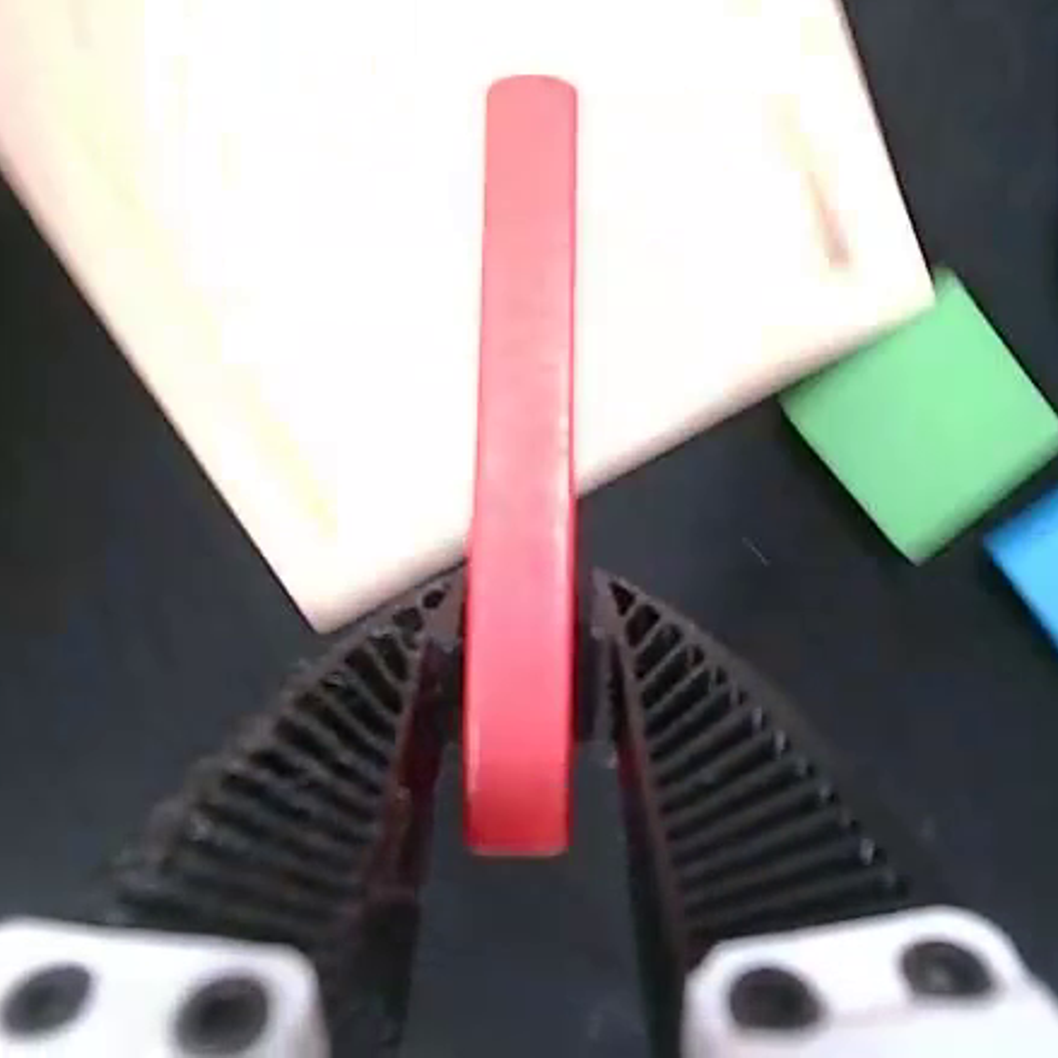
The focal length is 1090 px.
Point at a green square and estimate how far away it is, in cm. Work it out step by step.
Position in the image: (931, 425)
Opposite edges: (845, 485), (1008, 354)
Span in pixels = √((1008 − 845)² + (485 − 354)²) = 209 px
Actual span ≈ 3.6 cm
Distance = focal length × actual span ÷ span in pixels = 1090 × 3.6 ÷ 209 = 18.8 cm
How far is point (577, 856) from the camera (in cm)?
22.4
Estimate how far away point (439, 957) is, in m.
0.23
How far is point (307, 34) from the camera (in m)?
0.17
